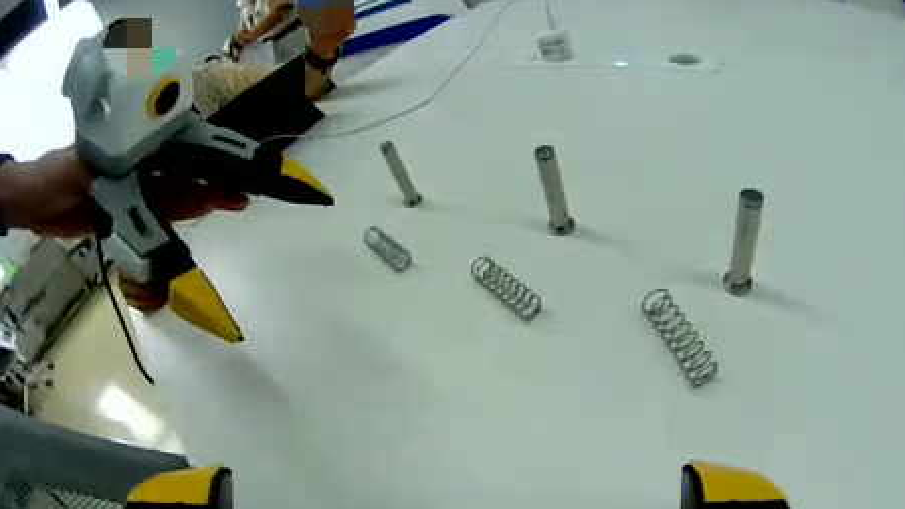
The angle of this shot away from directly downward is 52°.
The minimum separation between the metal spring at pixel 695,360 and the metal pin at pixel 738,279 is 3.0 cm.
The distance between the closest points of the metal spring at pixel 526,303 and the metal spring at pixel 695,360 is 5.4 cm.
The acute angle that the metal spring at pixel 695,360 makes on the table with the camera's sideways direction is 84°.
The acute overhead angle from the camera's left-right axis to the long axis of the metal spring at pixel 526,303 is 60°.
